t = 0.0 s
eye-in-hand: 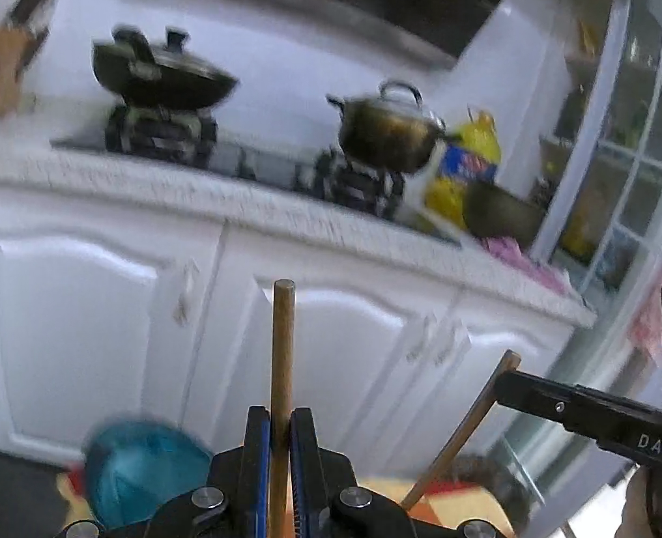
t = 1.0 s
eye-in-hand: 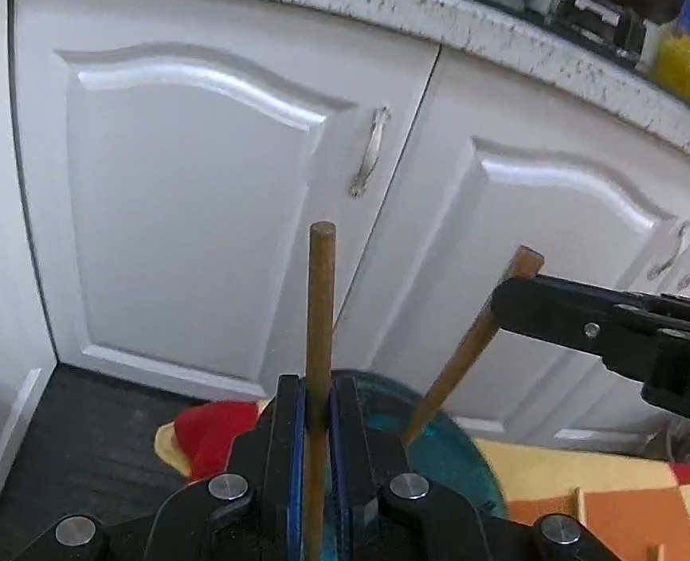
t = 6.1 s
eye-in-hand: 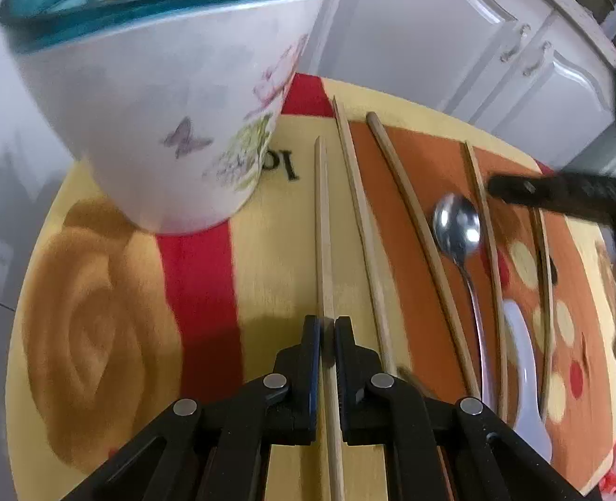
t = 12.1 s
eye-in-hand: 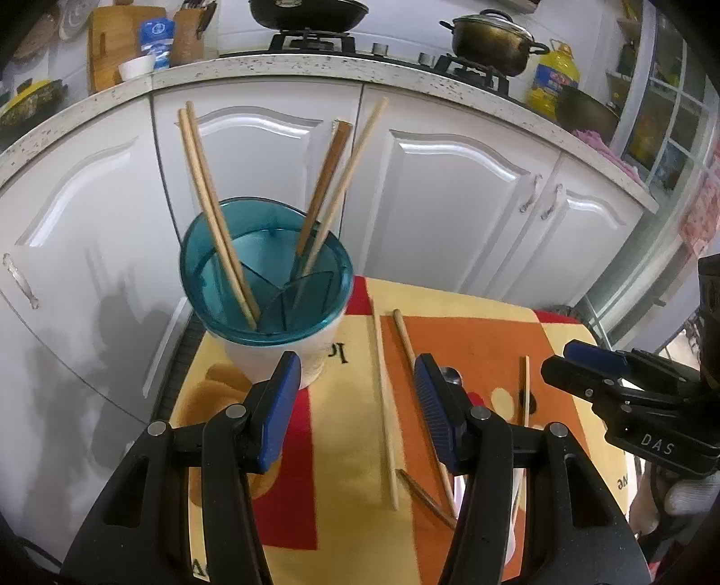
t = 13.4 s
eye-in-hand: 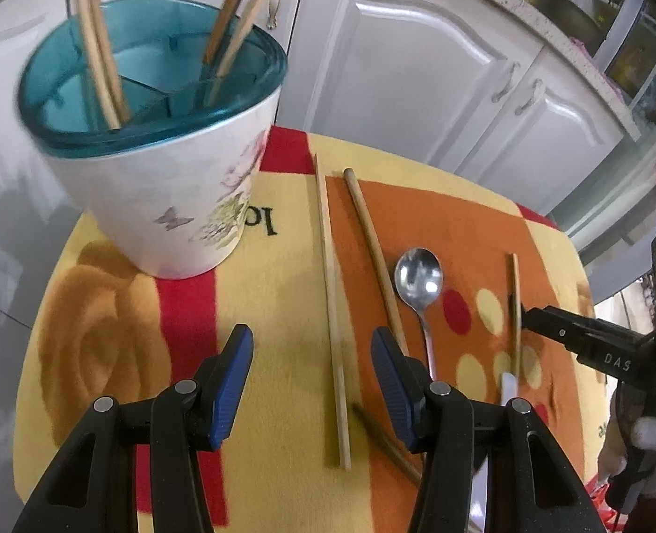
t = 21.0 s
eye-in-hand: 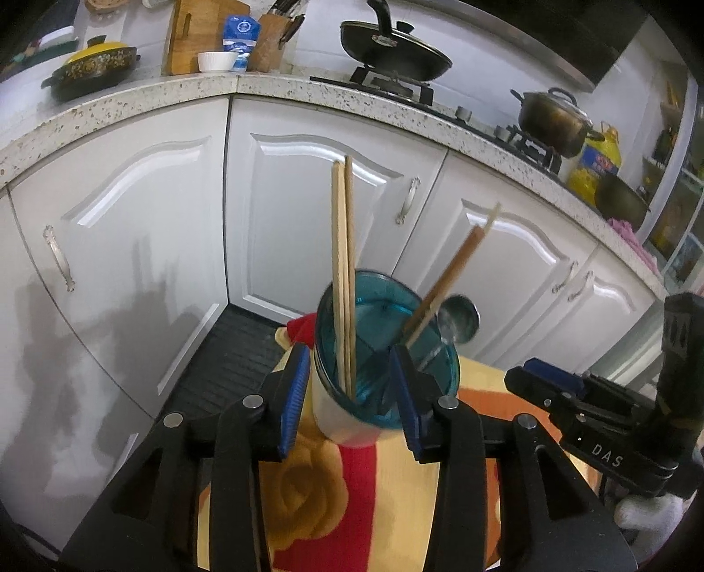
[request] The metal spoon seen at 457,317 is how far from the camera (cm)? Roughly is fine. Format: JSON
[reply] {"result_cm": 20}
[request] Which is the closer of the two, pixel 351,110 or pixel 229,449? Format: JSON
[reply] {"result": "pixel 229,449"}
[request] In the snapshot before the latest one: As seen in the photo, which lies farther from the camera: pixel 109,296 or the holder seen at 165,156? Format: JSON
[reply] {"result": "pixel 109,296"}
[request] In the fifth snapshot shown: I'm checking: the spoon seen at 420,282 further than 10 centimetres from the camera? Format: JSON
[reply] {"result": true}
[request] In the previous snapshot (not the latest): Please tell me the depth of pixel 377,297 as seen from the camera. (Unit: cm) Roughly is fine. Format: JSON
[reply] {"result_cm": 19}
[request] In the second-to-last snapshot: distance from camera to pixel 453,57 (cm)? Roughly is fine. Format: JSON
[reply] {"result_cm": 38}
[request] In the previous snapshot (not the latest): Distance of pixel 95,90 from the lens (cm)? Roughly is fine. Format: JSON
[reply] {"result_cm": 9}
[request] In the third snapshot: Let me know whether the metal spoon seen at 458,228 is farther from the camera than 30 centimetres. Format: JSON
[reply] {"result": false}
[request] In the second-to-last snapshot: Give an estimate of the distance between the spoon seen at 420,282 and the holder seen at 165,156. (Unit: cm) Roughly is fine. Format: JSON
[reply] {"result_cm": 16}
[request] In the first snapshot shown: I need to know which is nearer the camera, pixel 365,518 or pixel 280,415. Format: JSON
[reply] {"result": "pixel 365,518"}
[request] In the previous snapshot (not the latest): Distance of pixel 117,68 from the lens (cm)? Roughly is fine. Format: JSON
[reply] {"result_cm": 9}
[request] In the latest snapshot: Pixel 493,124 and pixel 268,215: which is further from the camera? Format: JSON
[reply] {"result": "pixel 493,124"}
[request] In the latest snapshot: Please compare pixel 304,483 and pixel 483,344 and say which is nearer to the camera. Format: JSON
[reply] {"result": "pixel 304,483"}
